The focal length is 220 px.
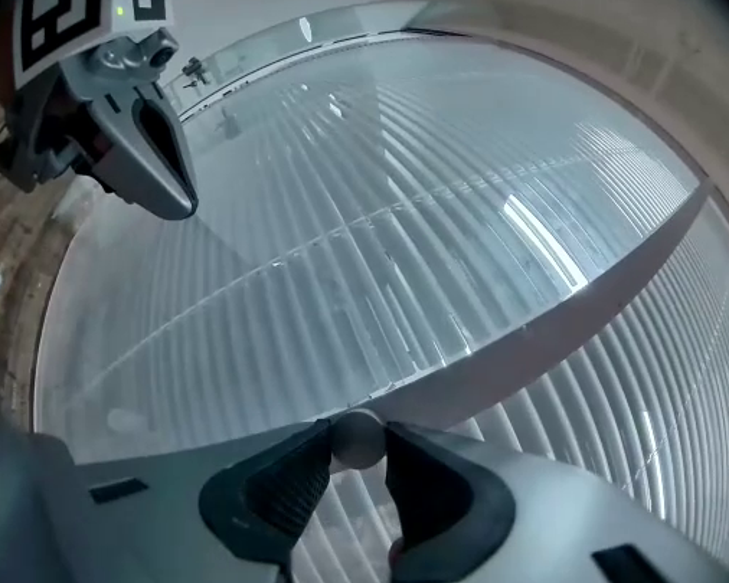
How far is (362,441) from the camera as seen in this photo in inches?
3.85

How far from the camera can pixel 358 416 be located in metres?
0.102

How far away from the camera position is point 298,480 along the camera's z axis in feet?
0.221

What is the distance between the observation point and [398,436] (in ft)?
0.269

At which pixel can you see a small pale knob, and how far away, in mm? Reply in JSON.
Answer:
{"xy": [358, 439], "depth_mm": 98}
